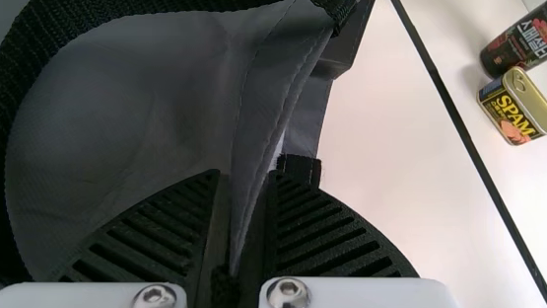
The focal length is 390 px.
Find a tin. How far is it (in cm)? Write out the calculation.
Position in the image: (512, 103)
Edges: (496, 79), (539, 137)
Size in the image = √((539 − 496)² + (137 − 79)²) = 72 px
Actual size ≈ 9.3 cm
Distance = focal length × actual size ÷ size in the image = 390 × 9.3 ÷ 72 = 50.4 cm
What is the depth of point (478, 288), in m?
0.422
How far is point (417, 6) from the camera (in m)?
0.549
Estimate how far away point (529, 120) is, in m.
0.493
